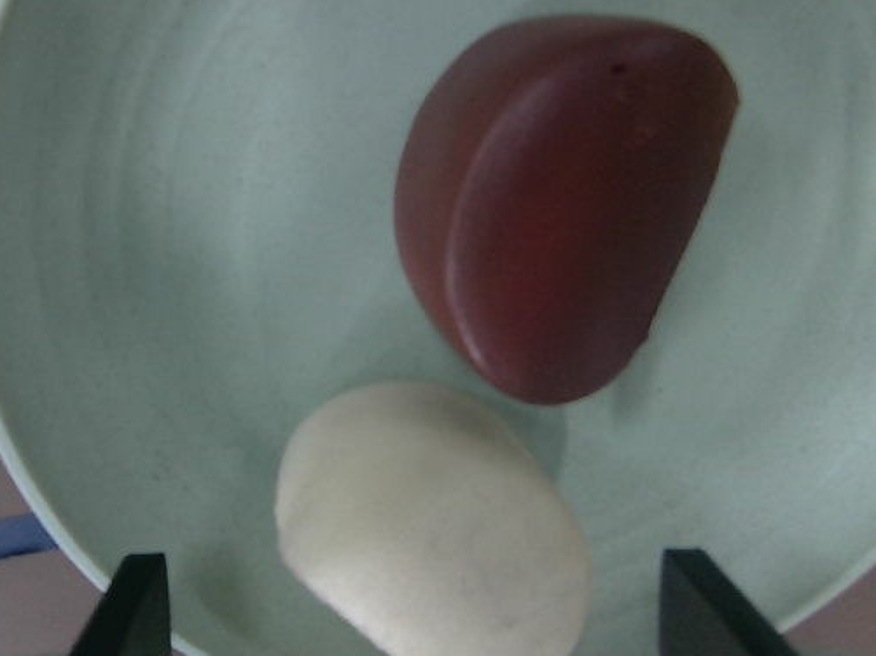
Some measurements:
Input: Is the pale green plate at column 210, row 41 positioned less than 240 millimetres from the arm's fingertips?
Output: Yes.
